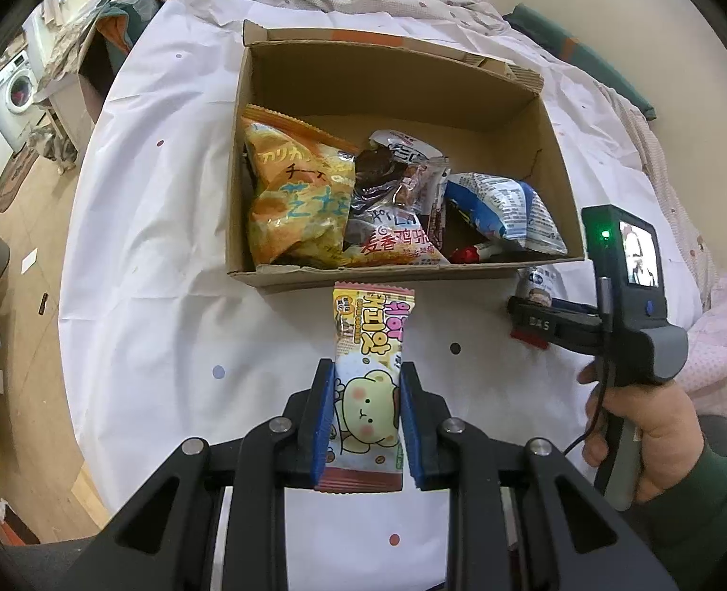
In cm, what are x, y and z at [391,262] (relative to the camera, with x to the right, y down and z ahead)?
(2.1, -2.5, 21.2)

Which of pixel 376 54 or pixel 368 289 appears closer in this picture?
pixel 368 289

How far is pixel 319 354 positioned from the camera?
0.216 metres

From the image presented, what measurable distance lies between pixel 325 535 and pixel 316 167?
0.820 ft

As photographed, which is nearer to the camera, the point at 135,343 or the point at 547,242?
the point at 135,343

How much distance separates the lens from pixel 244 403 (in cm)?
19.1

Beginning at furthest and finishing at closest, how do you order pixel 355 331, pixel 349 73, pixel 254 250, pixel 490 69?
1. pixel 490 69
2. pixel 349 73
3. pixel 254 250
4. pixel 355 331

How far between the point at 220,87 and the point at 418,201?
34.7cm

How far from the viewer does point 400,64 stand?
0.610 feet

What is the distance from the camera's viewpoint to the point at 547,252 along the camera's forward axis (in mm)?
213

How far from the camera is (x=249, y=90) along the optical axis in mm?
164

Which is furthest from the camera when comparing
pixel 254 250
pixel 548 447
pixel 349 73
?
pixel 349 73

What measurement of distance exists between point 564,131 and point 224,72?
598 millimetres

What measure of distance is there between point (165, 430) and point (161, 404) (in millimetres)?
21

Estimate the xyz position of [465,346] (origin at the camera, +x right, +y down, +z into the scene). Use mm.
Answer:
(88, 44, 239)

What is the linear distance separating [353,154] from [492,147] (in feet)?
0.700

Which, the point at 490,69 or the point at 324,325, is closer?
the point at 324,325

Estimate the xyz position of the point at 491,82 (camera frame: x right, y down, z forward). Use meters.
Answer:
(0.119, -0.200, 0.200)

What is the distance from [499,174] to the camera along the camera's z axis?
0.293 metres

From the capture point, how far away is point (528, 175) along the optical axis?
252 mm

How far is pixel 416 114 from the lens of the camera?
10.33 inches

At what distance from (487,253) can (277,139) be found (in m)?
0.195

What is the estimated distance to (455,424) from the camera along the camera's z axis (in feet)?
0.253
